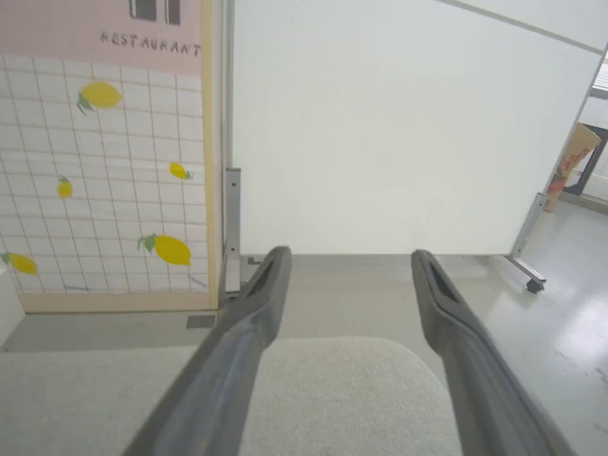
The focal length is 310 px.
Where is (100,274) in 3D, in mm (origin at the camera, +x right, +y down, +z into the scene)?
(-490, 113, 809)

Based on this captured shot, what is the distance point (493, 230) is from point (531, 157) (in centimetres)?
28.9

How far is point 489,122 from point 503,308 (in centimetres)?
63.8

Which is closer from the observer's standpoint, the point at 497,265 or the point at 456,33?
the point at 456,33

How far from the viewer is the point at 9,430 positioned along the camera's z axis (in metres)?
0.272

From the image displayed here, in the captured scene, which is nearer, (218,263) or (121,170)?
(121,170)

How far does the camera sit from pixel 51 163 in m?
0.675

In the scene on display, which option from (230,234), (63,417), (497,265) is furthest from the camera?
(497,265)

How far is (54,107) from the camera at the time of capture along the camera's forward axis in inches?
24.76

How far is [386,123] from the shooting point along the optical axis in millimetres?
884

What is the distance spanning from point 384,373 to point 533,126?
0.998m

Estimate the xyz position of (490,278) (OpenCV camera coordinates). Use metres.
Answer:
(0.752, 0.206, 1.187)

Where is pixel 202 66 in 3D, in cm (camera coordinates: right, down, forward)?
(-19.3, -31.3, 62.4)

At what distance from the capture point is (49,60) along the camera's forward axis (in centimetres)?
59.1

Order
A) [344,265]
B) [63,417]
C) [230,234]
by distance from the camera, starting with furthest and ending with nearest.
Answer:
[344,265], [230,234], [63,417]

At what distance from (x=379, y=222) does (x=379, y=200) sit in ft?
0.272

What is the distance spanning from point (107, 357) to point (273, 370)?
0.178 meters

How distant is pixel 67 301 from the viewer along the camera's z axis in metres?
0.833

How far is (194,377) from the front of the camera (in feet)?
0.212

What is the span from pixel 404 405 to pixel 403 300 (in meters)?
0.728

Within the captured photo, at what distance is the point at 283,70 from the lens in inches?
31.24

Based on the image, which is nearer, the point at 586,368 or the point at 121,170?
the point at 121,170

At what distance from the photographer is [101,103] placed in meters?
0.634
